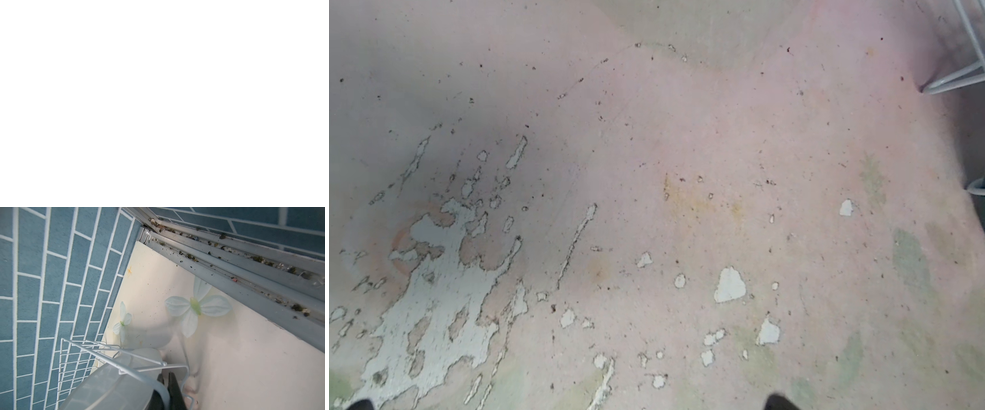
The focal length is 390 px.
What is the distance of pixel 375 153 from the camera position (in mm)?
143

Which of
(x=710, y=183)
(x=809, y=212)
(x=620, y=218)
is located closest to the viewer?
(x=620, y=218)

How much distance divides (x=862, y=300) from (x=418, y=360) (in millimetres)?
261

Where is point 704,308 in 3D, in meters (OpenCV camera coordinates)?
(0.022, 0.052, 0.223)

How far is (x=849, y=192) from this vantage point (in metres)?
0.286

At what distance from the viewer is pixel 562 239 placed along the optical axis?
0.604 ft

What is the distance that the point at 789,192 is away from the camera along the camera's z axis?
0.260 m

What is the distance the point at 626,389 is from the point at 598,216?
0.263 feet

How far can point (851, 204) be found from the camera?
0.935ft

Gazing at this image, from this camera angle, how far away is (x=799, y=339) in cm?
25.5

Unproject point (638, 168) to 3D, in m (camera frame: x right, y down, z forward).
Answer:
(-0.012, -0.018, 0.208)

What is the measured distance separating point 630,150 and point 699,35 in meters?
0.080

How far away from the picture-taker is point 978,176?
353mm

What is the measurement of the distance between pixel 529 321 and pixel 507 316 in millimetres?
11

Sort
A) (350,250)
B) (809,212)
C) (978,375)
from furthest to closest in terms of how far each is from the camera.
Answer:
(978,375)
(809,212)
(350,250)

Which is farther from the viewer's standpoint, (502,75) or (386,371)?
(502,75)

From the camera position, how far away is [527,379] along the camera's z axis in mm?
172

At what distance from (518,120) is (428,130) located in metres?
0.041

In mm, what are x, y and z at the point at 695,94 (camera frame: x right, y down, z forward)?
(19, -58, 230)

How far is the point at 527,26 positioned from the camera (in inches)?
7.11

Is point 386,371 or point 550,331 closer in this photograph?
point 386,371

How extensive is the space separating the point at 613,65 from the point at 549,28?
0.123 ft

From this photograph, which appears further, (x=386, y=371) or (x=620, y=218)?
(x=620, y=218)
